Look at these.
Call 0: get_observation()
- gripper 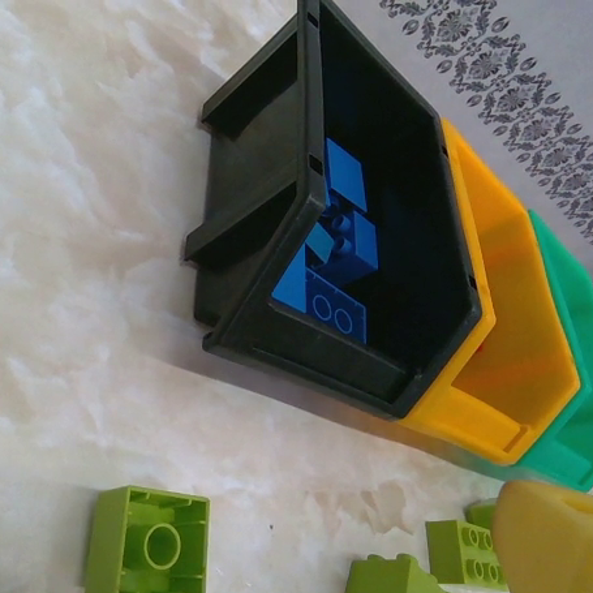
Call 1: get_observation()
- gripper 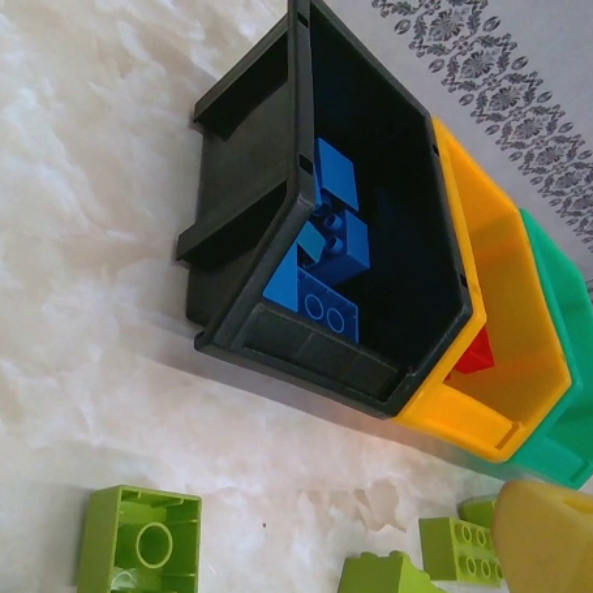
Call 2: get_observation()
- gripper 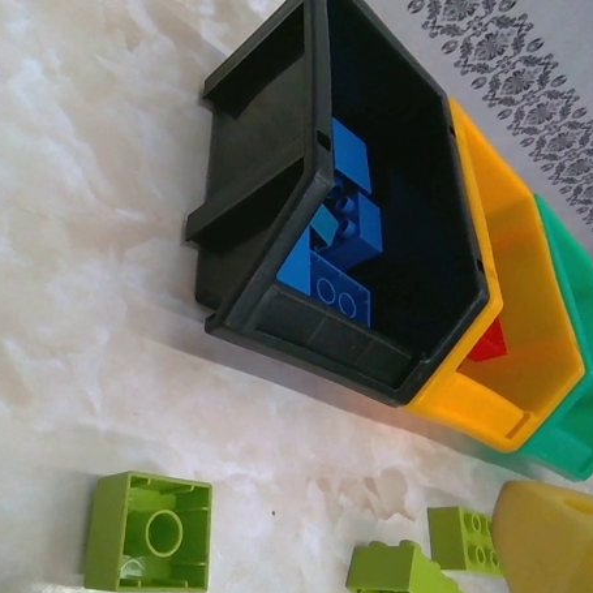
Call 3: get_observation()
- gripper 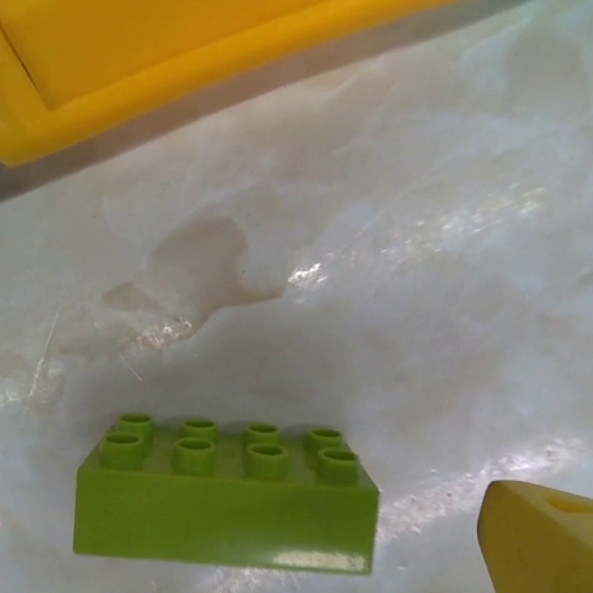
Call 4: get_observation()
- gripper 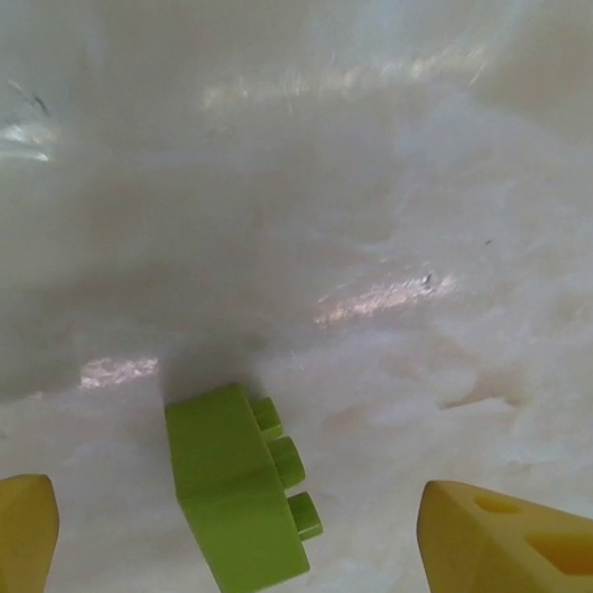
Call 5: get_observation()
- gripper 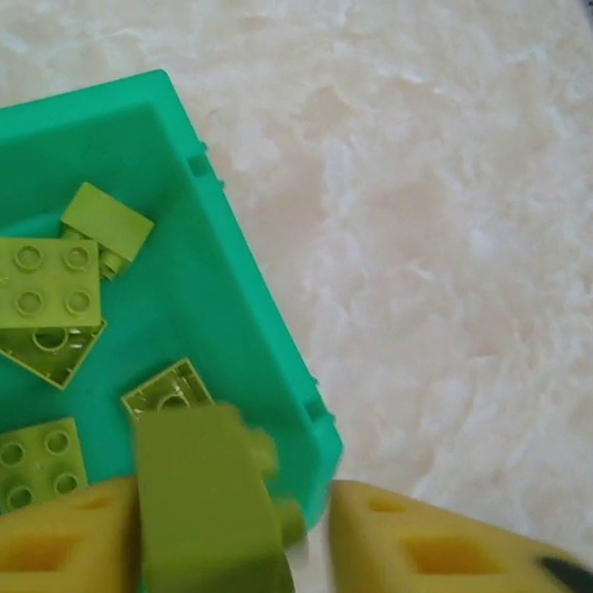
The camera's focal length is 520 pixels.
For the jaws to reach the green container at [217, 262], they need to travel 1 centimeter to the left, 1 centimeter up and 9 centimeters forward.
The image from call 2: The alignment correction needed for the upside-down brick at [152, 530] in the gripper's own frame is 3 centimeters to the left and 6 centimeters down.
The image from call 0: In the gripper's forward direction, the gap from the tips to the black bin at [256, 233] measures 13 centimeters.
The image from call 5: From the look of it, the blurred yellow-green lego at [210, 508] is 7 centimeters from the camera.
